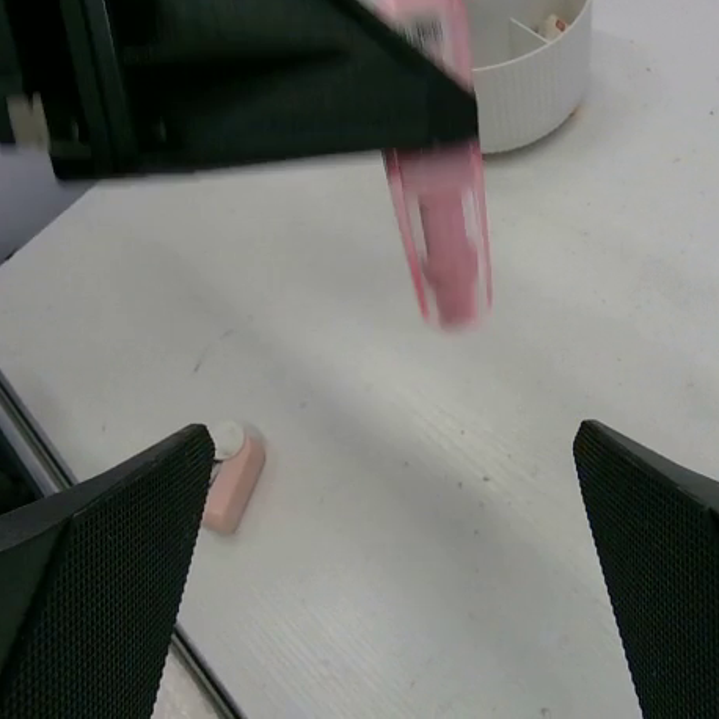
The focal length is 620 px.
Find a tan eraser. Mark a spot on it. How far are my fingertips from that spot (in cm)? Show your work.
Where the fingertips would meet: at (392, 426), depth ≈ 14.9 cm
Tan eraser: at (237, 476), depth ≈ 38.4 cm
Forward = object depth − fingertip depth = 38.4 − 14.9 = 23.5 cm
Right of the fingertips ≈ -9.9 cm
Down from the fingertips ≈ 5.9 cm
Straight-line distance = √(forward² + right² + down²) = √(23.5² + (-9.9)² + 5.9²) = 26.2 cm
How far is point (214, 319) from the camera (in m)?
0.48
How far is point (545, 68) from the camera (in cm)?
40.9
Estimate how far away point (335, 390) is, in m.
0.42
